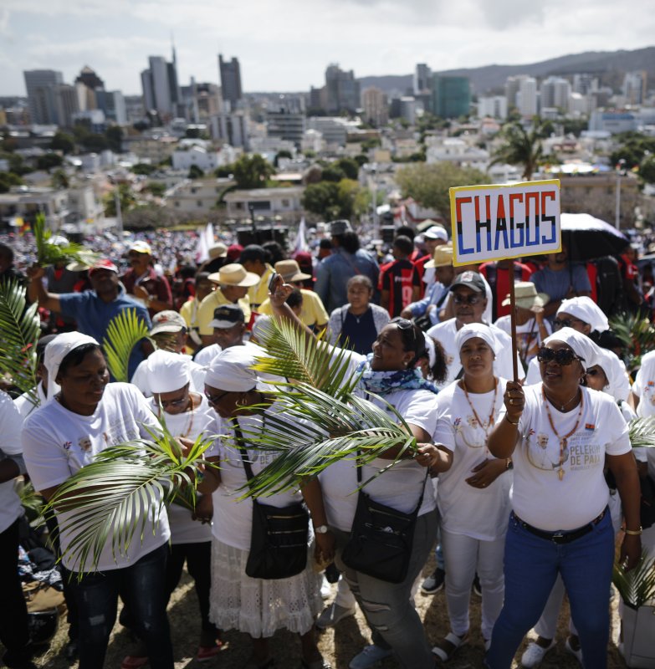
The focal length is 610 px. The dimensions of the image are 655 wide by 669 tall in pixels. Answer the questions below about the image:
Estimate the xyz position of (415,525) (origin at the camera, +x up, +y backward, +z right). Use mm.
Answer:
(-850, -2705, 391)

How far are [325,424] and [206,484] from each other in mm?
756

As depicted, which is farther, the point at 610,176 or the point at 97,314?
the point at 610,176

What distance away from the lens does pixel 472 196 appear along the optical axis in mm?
2277

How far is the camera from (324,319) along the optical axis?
16.2 feet

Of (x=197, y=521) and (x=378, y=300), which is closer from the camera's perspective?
(x=197, y=521)

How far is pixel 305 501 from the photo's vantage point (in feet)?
9.12

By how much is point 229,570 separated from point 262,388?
3.01 ft

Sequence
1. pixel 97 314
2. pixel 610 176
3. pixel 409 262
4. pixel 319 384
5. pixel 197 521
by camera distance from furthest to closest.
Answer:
pixel 610 176 > pixel 409 262 > pixel 97 314 > pixel 197 521 > pixel 319 384

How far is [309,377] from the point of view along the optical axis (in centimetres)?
278

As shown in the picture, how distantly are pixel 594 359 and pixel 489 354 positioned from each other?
0.45m

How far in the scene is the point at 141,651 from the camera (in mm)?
3146

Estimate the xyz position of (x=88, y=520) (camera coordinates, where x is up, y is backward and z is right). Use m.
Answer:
(-0.72, -2.35, -0.93)

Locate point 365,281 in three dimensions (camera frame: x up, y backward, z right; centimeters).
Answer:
(40, -461, 29)

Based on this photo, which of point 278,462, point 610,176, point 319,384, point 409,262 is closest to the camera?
point 278,462

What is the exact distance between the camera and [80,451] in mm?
2611

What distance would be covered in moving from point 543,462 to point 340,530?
3.16ft

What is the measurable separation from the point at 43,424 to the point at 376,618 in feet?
5.52

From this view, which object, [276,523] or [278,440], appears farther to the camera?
[276,523]

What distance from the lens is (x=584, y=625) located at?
2.66 metres

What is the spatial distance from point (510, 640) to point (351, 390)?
1341 millimetres

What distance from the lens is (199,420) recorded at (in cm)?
319

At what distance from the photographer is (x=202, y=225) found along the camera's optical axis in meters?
78.3
